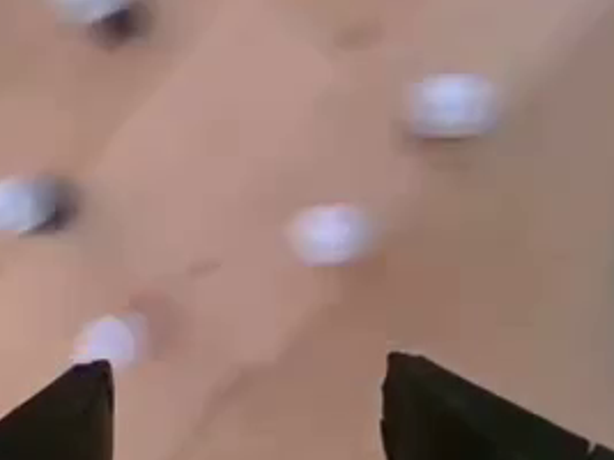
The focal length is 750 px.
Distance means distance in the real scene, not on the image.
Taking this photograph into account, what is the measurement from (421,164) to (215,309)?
82mm

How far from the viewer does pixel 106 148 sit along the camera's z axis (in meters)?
0.25

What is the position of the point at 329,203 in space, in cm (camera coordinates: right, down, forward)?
(0.6, -0.9, 25.0)

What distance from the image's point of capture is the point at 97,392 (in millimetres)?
90

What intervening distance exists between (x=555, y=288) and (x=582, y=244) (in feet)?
0.05

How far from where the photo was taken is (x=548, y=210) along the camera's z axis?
0.25 metres

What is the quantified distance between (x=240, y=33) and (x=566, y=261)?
5.00 inches

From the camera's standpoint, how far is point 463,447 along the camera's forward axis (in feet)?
0.28

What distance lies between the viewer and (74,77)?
9.85 inches

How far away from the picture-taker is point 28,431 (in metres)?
0.08

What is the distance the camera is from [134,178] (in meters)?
0.25

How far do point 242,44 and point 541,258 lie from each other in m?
0.12

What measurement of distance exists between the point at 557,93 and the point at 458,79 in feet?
0.10

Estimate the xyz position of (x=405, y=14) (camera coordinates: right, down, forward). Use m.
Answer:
(0.030, -0.069, 0.250)

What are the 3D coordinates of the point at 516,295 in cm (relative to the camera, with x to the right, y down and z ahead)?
(6.4, 2.1, 24.9)

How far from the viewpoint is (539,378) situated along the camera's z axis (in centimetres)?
24.9

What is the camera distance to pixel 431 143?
0.25 m

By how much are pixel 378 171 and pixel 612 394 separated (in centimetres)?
9.9
